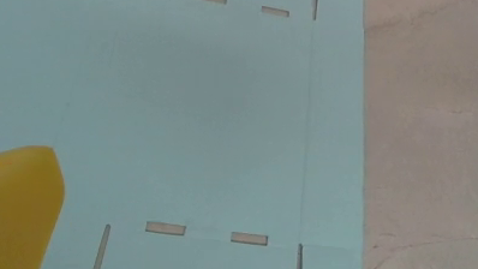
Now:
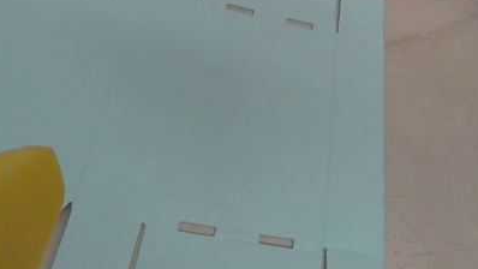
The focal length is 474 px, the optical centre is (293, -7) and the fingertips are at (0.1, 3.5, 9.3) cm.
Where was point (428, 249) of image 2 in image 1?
[409, 241]
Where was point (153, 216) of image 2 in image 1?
[119, 217]
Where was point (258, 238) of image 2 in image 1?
[230, 236]
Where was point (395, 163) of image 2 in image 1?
[375, 154]
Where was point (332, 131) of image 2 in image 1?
[308, 123]
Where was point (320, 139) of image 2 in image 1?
[296, 132]
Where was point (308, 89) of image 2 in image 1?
[283, 79]
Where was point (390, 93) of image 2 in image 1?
[371, 81]
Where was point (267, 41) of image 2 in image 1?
[240, 30]
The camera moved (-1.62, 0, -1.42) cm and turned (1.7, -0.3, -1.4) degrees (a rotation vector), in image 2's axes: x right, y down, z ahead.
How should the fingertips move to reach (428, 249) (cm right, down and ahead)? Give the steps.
Same point in image 1: (409, 241)
Lens distortion: small
Without the rotation = (409, 241) rotated by (-1.7, 0.3, 1.4) degrees = (407, 262)
Parallax in x = 407 - 428 = -21 px
Pixels from centre = 407 - 293 = 114 px
Depth = (focal length * move right - pixels from centre * move ahead) / parallax = (474 * (-1.62) - 114 * (-1.42)) / (-21) = (-767.88 - (-161.88)) / (-21) = -606 / (-21) = 28.9 cm
Right of the camera: about 8.3 cm
Down from the camera: about 15.8 cm
Offset = (right, down, depth) - fingertips = (8.3, 15.8, 28.9) - (0.1, 3.5, 9.3) = (8.2, 12.3, 19.6) cm
Between the fingers? no
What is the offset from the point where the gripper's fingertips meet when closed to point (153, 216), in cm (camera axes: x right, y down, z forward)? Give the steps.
Same point in image 1: (119, 217)
Lens distortion: small
Without the rotation = (119, 217) rotated by (-1.7, 0.3, 1.4) degrees = (114, 230)
Parallax in x = 114 - 153 = -39 px
Pixels from centre = 114 - 293 = -179 px
Depth = (focal length * move right - pixels from centre * move ahead) / parallax = (474 * (-1.62) - (-179) * (-1.42)) / (-39) = (-767.88 - 254.18) / (-39) = -1022.06 / (-39) = 26.2 cm
Right of the camera: about -7.8 cm
Down from the camera: about 12.5 cm
Offset = (right, down, depth) - fingertips = (-7.8, 12.5, 26.2) - (0.1, 3.5, 9.3) = (-7.9, 9.0, 16.9) cm
Between the fingers? no
